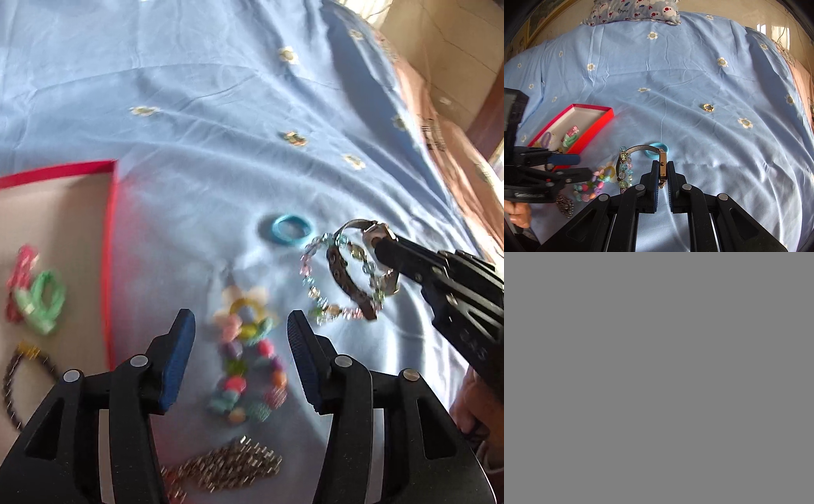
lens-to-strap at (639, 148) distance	14.6 cm
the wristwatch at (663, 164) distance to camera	11.4 cm
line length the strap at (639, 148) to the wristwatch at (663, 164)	4.4 cm
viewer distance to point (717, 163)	17.6 cm
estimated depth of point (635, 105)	30.5 cm
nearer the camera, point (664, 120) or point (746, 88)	point (664, 120)
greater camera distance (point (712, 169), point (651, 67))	point (651, 67)
